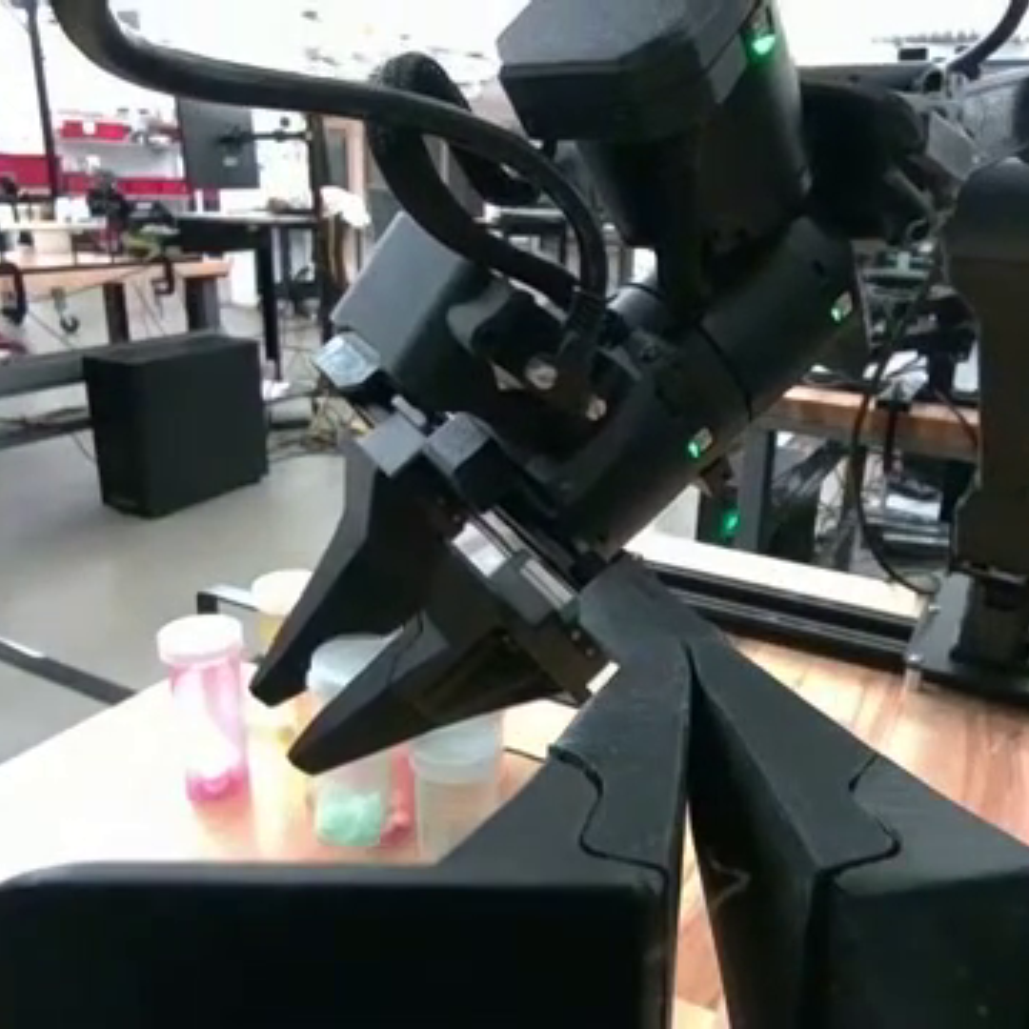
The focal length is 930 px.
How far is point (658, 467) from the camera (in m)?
0.26
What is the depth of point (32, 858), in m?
0.29
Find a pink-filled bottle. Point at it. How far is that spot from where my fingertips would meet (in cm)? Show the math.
Where the fingertips would meet: pixel (700, 683), depth ≈ 11.0 cm
Pink-filled bottle: pixel (198, 641), depth ≈ 31.0 cm
Ahead = object depth − fingertip depth = 31.0 − 11.0 = 20.0 cm
Right of the fingertips ≈ -15.0 cm
Down from the fingertips ≈ 2.1 cm
Straight-line distance = √(ahead² + right² + down²) = √(20.0² + (-15.0)² + 2.1²) = 25.1 cm
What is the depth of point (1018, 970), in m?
0.04
